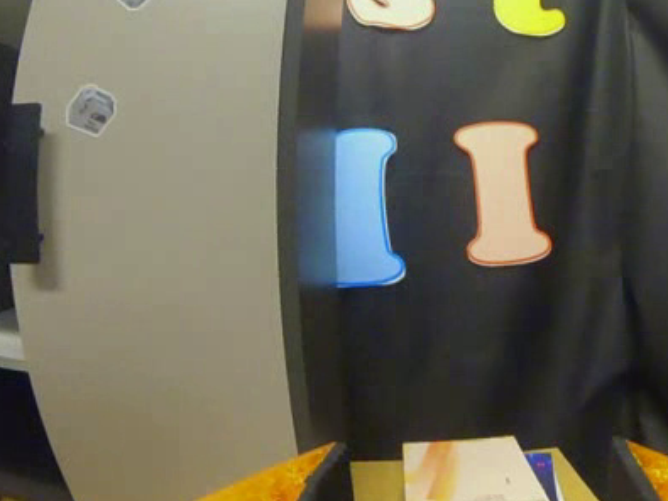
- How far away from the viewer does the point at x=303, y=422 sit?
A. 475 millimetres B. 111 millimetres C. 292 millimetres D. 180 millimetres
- A
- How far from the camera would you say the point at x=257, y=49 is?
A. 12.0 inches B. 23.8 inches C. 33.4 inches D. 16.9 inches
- D
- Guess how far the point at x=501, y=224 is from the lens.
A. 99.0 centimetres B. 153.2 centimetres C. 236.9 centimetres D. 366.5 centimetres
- A
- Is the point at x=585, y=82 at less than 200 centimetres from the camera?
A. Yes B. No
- A
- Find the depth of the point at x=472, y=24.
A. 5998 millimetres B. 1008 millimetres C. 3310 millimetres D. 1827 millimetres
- B
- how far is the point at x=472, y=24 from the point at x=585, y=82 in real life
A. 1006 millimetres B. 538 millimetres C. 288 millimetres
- C
